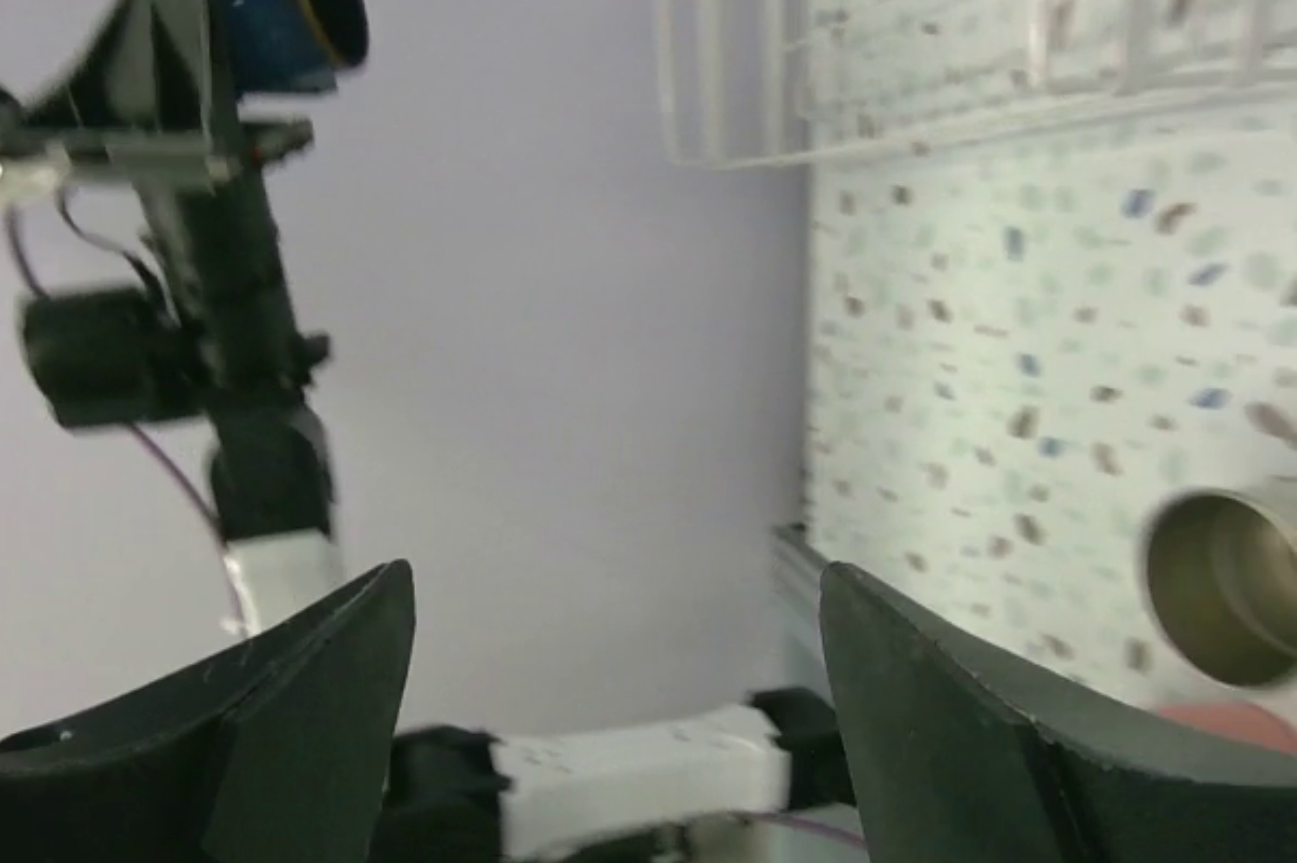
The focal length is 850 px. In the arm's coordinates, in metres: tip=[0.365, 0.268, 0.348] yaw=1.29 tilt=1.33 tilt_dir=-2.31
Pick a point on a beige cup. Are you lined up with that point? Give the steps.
Beige cup: pixel (1218, 544)
Spot straight below the gripper: right of the picture
Error right in the picture ≈ -0.104 m
Error up in the picture ≈ -0.095 m
Picture right, in the arm's axes = (cos(yaw), sin(yaw)) = (cos(1.29), sin(1.29)) = (0.277, 0.961)
Picture up, in the arm's axes = (-sin(yaw), cos(yaw)) = (-0.961, 0.277)
Move = error right · picture right + error up · picture up = -0.104 · (0.277, 0.961) + (-0.095) · (-0.961, 0.277) = (0.062, -0.126) m
New position = tip + move = (0.365, 0.268) + (0.062, -0.126) = (0.427, 0.142) m
Length of the move = √(0.062² + (-0.126)²) = 0.140 m
Lined up (within 0.02 m)? 0.140 ≥ 0.02, so no
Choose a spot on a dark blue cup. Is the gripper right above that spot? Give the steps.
Dark blue cup: pixel (292, 9)
Spot straight below the gripper: right of the picture
Error right in the picture ≈ -0.280 m
Error up in the picture ≈ 0.105 m
Picture right, in the arm's axes = (cos(yaw), sin(yaw)) = (cos(1.29), sin(1.29)) = (0.277, 0.961)
Picture up, in the arm's axes = (-sin(yaw), cos(yaw)) = (-0.961, 0.277)
Move = error right · picture right + error up · picture up = -0.280 · (0.277, 0.961) + 0.105 · (-0.961, 0.277) = (-0.178, -0.240) m
New position = tip + move = (0.365, 0.268) + (-0.178, -0.240) = (0.187, 0.028) m
Length of the move = √((-0.178)² + (-0.240)²) = 0.299 m
Lined up (within 0.02 m)? 0.299 ≥ 0.02, so no
